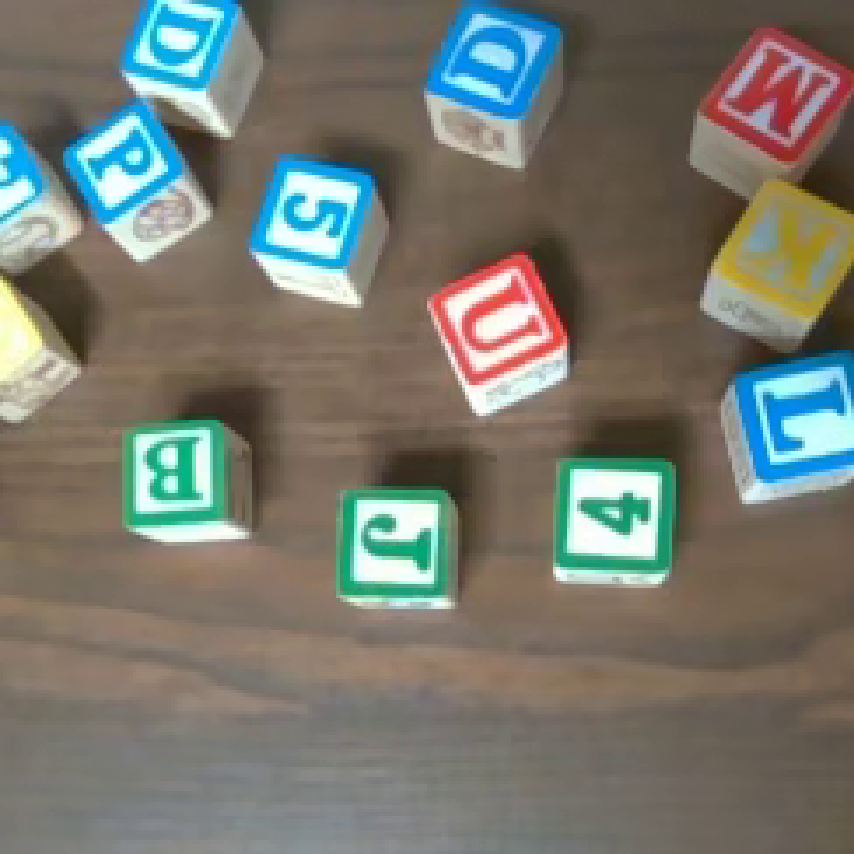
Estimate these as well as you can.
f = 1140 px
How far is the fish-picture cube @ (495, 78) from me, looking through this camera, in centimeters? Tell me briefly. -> The depth of the fish-picture cube @ (495, 78) is 31.6 cm.
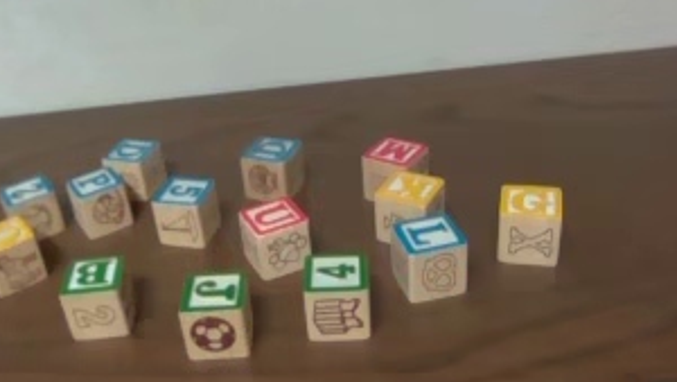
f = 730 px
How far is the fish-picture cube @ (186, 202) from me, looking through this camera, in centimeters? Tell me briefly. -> The depth of the fish-picture cube @ (186, 202) is 42.0 cm.
